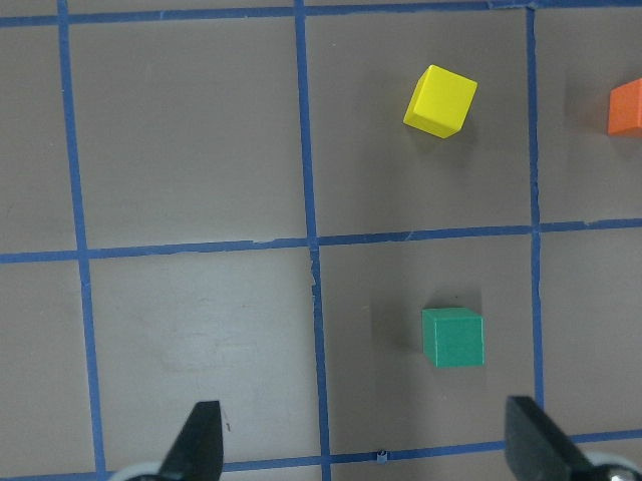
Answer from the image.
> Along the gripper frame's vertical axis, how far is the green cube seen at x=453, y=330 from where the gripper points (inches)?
2.4 in down.
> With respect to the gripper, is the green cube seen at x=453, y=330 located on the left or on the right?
Right.
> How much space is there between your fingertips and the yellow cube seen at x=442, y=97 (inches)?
14.1 in.
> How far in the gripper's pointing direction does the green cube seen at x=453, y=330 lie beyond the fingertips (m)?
0.290 m.
